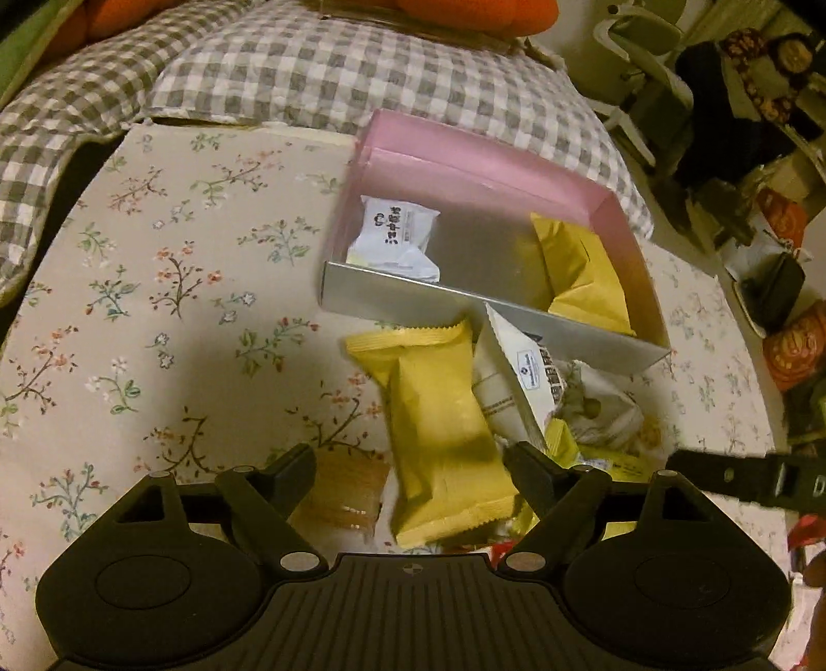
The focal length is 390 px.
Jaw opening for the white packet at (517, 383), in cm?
roughly 5.1 cm
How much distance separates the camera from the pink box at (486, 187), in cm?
Close to 33.2 cm.
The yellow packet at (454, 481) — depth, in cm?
Approximately 17.0 cm.
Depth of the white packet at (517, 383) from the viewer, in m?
Looks like 0.183 m.
